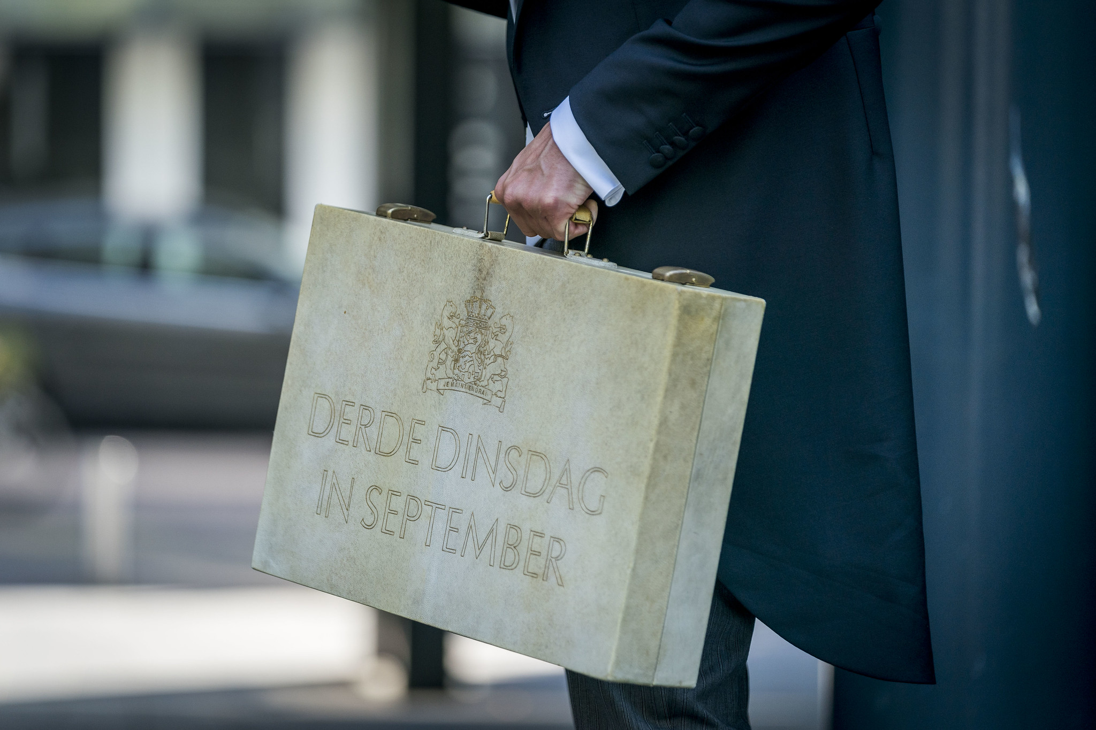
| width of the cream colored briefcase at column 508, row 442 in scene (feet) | 1.2 |
